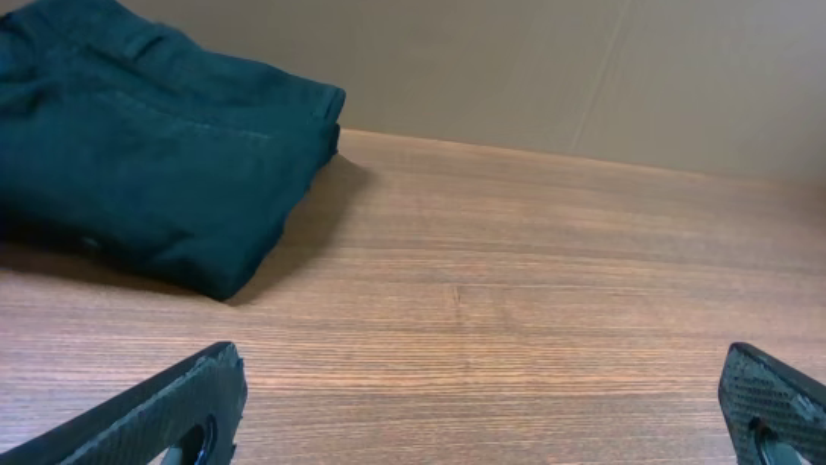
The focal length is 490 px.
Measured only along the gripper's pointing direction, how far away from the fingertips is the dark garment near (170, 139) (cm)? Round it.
Around 27 centimeters to go.

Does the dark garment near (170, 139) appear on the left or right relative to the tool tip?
Left for the dark garment near (170, 139).

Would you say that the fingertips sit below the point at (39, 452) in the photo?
No.

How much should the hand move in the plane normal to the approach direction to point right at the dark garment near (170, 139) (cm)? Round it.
It's 23 centimeters to the left and 5 centimeters down in the gripper's frame.

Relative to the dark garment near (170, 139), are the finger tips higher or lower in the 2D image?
The finger tips are lower in the 2D image.

